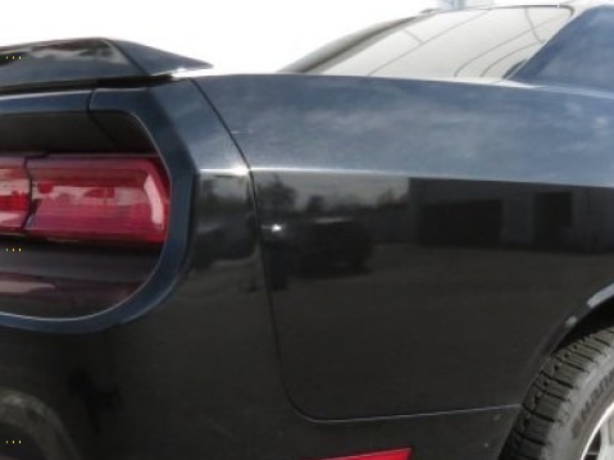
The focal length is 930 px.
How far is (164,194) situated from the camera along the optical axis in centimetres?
131

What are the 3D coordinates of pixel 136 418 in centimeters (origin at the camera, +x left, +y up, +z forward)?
(22, -25, 124)

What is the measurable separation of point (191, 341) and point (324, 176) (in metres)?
0.32

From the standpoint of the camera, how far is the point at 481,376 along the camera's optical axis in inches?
59.2

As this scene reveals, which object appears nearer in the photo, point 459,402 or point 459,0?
point 459,402

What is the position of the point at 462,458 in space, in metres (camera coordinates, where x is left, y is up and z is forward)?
(-0.25, -0.38, 1.49)

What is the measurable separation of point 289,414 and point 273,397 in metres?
0.04

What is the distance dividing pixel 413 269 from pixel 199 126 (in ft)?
1.28

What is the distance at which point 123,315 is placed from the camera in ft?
4.09

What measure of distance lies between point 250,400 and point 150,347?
16cm

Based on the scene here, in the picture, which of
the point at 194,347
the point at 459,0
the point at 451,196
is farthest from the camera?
the point at 459,0

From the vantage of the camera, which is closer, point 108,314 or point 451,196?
point 108,314

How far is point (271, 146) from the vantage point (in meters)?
1.36

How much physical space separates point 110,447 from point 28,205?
0.43 m

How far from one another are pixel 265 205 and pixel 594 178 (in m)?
0.70

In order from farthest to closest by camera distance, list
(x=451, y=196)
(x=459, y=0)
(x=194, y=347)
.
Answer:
1. (x=459, y=0)
2. (x=451, y=196)
3. (x=194, y=347)

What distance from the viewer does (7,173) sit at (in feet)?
4.99

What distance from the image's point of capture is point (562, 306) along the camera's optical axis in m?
1.61

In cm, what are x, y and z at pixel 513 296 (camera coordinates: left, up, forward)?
(-35, -11, 154)

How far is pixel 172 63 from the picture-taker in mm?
1409

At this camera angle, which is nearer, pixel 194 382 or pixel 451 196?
pixel 194 382

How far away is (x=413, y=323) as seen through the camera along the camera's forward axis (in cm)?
143

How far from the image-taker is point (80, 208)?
4.59 feet
